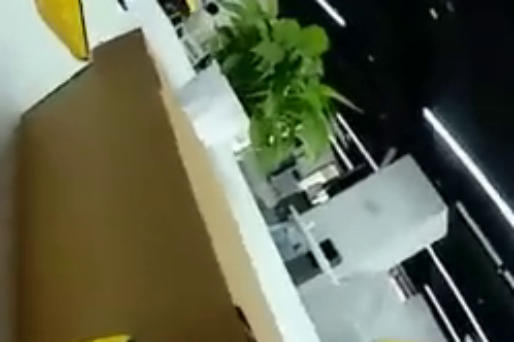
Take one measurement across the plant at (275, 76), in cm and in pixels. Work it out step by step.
True size ≈ 18.0 cm
Edges: (237, 93), (322, 56)
Size in the image = √((322 − 237)² + (93 − 56)²) = 93 px
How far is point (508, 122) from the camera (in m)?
3.05
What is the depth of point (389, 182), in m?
5.76
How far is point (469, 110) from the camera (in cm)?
360.3
